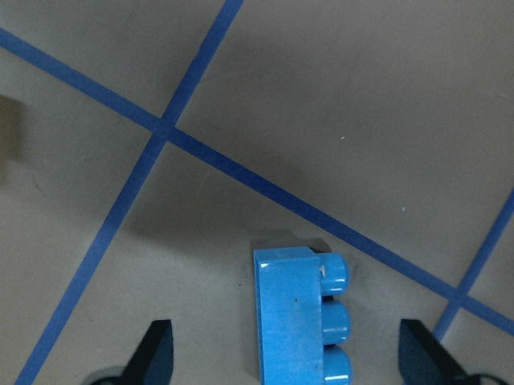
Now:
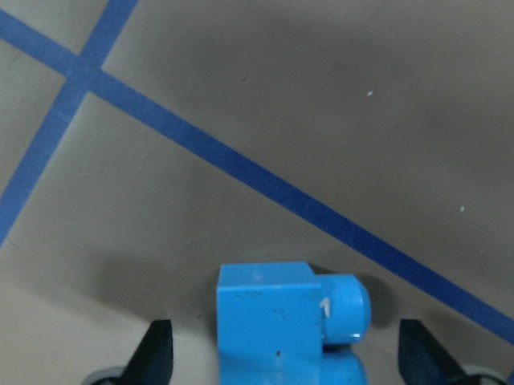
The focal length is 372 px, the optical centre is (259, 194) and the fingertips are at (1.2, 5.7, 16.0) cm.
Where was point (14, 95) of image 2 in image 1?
[119, 145]
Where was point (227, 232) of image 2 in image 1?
[257, 228]
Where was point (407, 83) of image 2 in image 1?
[365, 131]
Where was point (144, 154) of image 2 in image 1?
[203, 180]
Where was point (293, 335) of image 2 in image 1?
[305, 288]
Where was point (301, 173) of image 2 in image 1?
[302, 190]
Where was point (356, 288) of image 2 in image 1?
[341, 260]
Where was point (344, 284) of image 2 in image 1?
[333, 258]
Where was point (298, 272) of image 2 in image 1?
[304, 252]
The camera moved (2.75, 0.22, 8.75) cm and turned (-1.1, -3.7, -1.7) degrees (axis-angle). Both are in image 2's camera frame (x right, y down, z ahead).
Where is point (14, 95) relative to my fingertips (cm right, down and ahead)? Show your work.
In image 1: (119, 145)
Lens distortion: small
With the camera's turn undone = (119, 145) rotated by (1.1, 3.7, 1.7) degrees = (147, 135)
Disparity in x = 147 - 14 = 133 px
Pixels from centre = 147 - 259 = -112 px
Depth = (focal length · move right - pixels from centre · move ahead) / disparity = (372 · 2.75 - (-112) · 8.75) / 133 = (1023 - (-980)) / 133 = 2003 / 133 = 15.1 cm
Right of the camera = (x - centre x) · depth / focal length = (14 - 259) · 15.1 / 372 = -9.9 cm
Down from the camera = (y - centre y) · depth / focal length = (95 - 194) · 15.1 / 372 = -4.0 cm
From the fingertips = (right, down, depth) - fingertips = (-9.9, -4.0, 15.1) - (1.2, 5.7, 16.0) = (-11.1, -9.7, -0.9) cm
Between the fingers? no
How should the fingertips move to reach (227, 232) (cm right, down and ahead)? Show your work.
In image 1: (257, 228)
Lens distortion: small
With the camera's turn undone = (257, 228) rotated by (1.1, 3.7, 1.7) degrees = (280, 221)
Disparity in x = 280 - 227 = 53 px
Pixels from centre = 280 - 259 = 21 px
Depth = (focal length · move right - pixels from centre · move ahead) / disparity = (372 · 2.75 - 21 · 8.75) / 53 = (1023 - 183.75) / 53 = 839.25 / 53 = 15.8 cm
Right of the camera = (x - centre x) · depth / focal length = (227 - 259) · 15.8 / 372 = -1.4 cm
Down from the camera = (y - centre y) · depth / focal length = (232 - 194) · 15.8 / 372 = 1.6 cm
From the fingertips = (right, down, depth) - fingertips = (-1.4, 1.6, 15.8) - (1.2, 5.7, 16.0) = (-2.6, -4.1, -0.2) cm
Between the fingers? no
